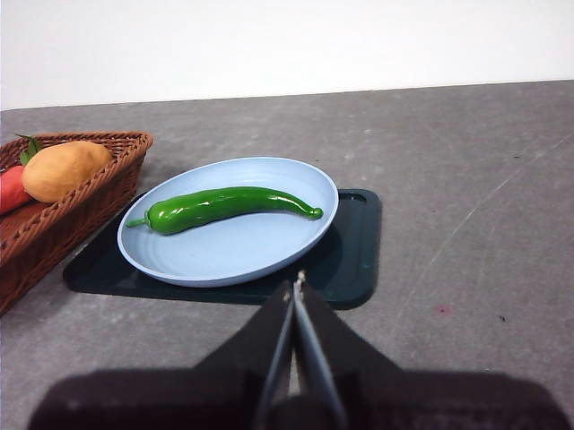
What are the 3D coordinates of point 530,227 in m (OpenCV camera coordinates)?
(0.200, 0.012, 0.344)

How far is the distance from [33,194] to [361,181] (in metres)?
0.347

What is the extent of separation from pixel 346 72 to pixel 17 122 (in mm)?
648

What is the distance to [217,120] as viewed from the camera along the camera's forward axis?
67.8cm

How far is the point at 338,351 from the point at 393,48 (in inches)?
26.72

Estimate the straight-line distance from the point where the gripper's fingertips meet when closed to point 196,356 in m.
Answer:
0.163

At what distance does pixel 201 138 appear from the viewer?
61.7 centimetres

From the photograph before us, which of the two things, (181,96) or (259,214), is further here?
(181,96)

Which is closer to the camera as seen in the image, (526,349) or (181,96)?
(526,349)

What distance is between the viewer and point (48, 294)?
13.36 inches

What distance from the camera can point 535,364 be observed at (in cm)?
23.8

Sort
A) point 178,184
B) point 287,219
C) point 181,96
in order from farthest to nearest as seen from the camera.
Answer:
point 181,96
point 178,184
point 287,219

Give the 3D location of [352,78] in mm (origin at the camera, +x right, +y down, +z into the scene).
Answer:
(102, -239, 713)

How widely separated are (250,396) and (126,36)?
833 mm

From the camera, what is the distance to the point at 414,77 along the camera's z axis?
691 millimetres

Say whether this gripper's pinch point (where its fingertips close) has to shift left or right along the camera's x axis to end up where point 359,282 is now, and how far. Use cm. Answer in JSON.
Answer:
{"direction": "right", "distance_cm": 4.9}

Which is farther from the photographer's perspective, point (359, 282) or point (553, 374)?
point (359, 282)

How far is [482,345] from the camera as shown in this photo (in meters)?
0.253

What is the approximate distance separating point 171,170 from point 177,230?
0.566 ft

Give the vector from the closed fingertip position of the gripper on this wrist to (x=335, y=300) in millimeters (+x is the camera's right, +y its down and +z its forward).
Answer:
(30, 37, 157)

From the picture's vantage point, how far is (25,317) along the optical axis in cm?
31.8

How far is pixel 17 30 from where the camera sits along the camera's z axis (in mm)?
784

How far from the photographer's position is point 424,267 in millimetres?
318

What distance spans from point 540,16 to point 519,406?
0.722 meters

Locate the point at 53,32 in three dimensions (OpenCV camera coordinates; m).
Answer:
(-0.460, -0.347, 0.774)

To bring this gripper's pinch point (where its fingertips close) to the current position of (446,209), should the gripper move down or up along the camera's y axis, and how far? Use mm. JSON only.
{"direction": "up", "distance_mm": 30}

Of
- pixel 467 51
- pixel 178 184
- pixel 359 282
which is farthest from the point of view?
pixel 467 51
